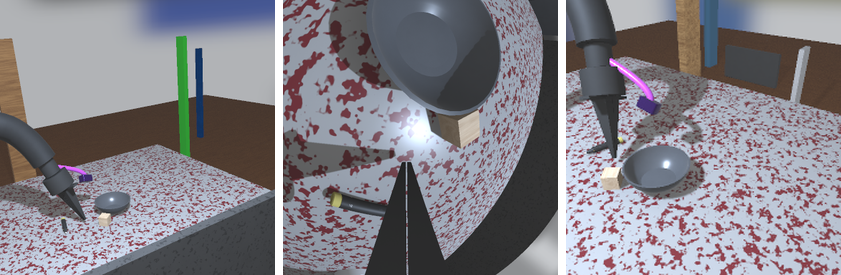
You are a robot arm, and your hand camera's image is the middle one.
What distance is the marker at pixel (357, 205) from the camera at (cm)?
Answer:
Somewhere near 10.9 centimeters.
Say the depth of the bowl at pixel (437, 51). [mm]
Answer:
Somewhere near 107 millimeters.
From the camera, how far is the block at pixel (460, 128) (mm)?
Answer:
115 millimeters from the camera.
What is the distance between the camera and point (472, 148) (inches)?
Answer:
Roughly 7.3 inches from the viewpoint.
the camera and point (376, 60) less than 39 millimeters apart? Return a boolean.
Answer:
False
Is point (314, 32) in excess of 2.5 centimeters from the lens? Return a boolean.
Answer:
True
